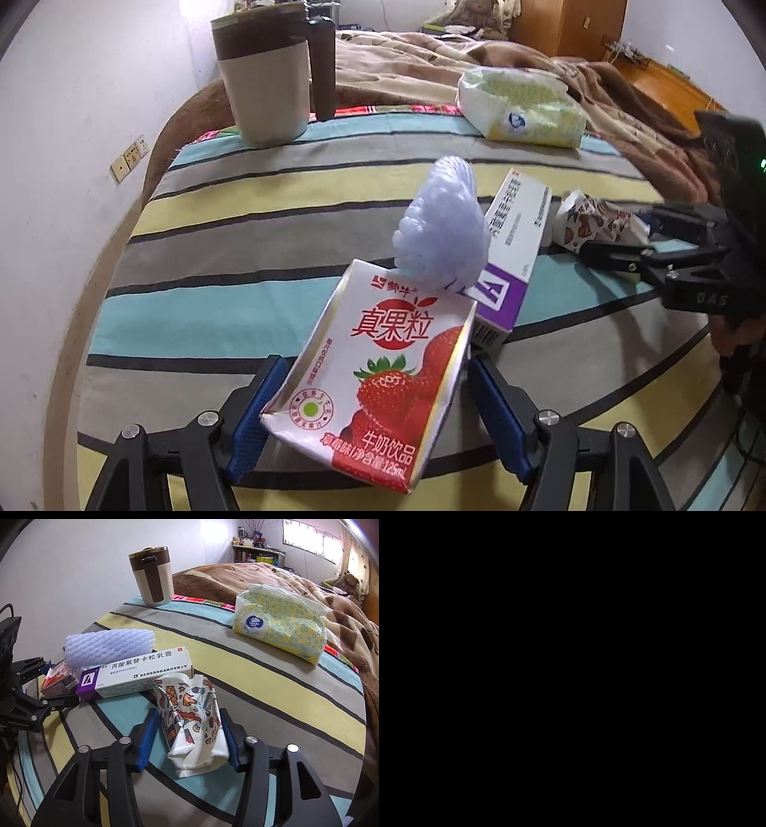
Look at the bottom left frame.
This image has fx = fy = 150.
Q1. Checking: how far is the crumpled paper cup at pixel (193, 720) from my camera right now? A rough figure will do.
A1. About 10cm.

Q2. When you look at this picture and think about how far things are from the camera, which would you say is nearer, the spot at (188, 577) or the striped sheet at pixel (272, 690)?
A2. The striped sheet at pixel (272, 690).

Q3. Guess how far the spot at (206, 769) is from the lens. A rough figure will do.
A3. About 9cm.

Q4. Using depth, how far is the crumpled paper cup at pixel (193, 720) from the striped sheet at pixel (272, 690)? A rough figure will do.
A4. About 9cm.

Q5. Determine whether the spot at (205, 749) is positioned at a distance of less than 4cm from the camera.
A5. No.

